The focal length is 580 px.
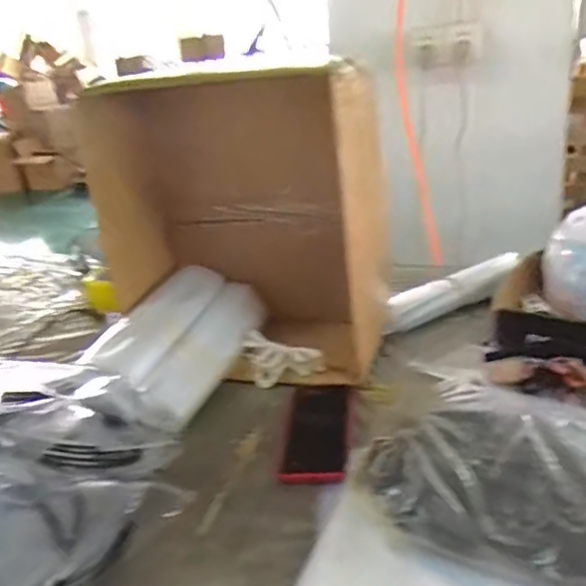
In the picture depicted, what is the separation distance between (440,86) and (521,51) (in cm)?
20.5

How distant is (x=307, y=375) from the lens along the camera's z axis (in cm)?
76.6

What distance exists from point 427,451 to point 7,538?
36.3 cm

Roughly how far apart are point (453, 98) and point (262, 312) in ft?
2.836

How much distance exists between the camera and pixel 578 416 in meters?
0.549

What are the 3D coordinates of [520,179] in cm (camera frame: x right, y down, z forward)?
(59.8, -29.7, 151.6)

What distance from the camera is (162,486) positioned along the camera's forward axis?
57.4cm

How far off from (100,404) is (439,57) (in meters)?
1.172

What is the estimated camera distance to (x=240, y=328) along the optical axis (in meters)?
0.858

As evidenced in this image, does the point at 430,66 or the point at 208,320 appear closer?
the point at 208,320

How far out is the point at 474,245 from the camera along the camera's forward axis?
1572mm

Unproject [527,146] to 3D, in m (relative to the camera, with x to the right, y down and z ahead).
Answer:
(0.604, -0.376, 1.486)

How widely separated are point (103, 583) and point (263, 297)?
476mm

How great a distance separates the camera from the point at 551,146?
1.485 meters

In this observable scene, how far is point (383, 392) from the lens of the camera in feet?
2.372

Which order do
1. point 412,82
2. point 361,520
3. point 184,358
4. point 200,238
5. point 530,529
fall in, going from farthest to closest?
point 412,82, point 200,238, point 184,358, point 361,520, point 530,529

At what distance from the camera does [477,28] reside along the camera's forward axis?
138.2 cm

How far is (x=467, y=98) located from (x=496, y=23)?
0.175 metres

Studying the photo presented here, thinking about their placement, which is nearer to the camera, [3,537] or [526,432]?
[3,537]

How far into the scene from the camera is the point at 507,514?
1.528 feet

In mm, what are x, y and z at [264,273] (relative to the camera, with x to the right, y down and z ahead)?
(-44, -30, 885)

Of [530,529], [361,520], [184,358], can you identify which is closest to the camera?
[530,529]

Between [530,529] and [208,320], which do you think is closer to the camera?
[530,529]
